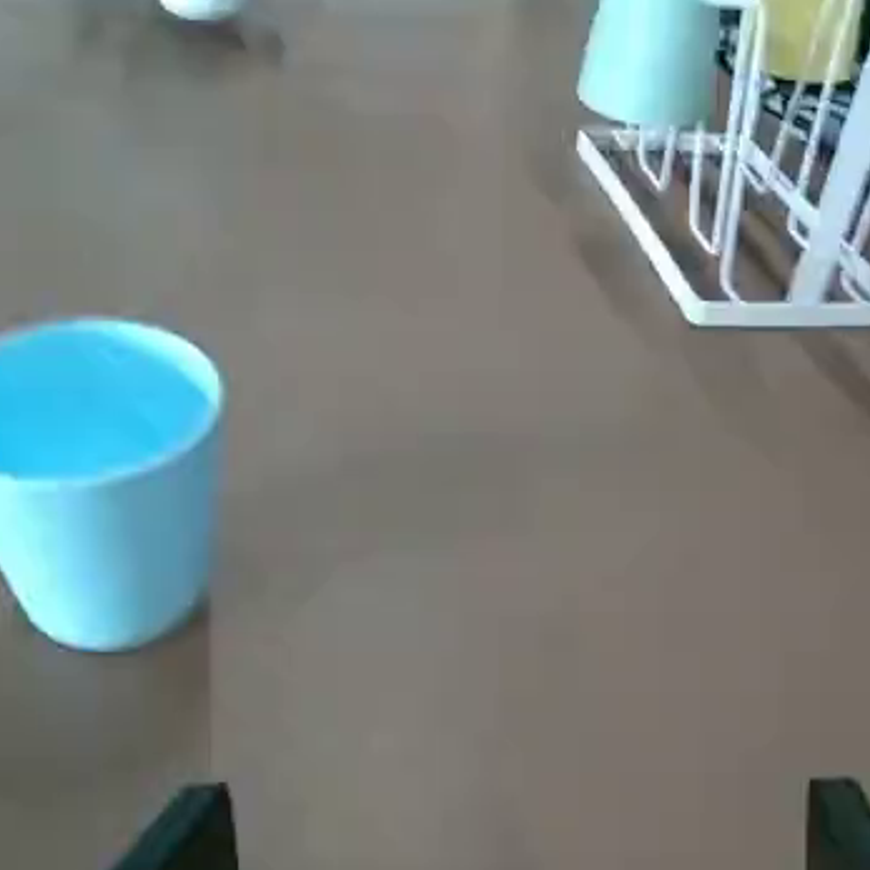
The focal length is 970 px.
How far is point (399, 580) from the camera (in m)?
0.354
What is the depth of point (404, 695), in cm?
31.8
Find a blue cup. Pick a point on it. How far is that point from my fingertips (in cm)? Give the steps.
Where the fingertips would meet: at (529, 795), depth ≈ 15.6 cm
Blue cup: at (68, 427), depth ≈ 31.4 cm
Forward = object depth − fingertip depth = 31.4 − 15.6 = 15.8 cm
Right of the fingertips ≈ -15.8 cm
Down from the fingertips ≈ -6.4 cm
Total distance = √(forward² + right² + down²) = √(15.8² + (-15.8)² + (-6.4)²) = 23.2 cm
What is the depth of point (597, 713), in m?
0.326
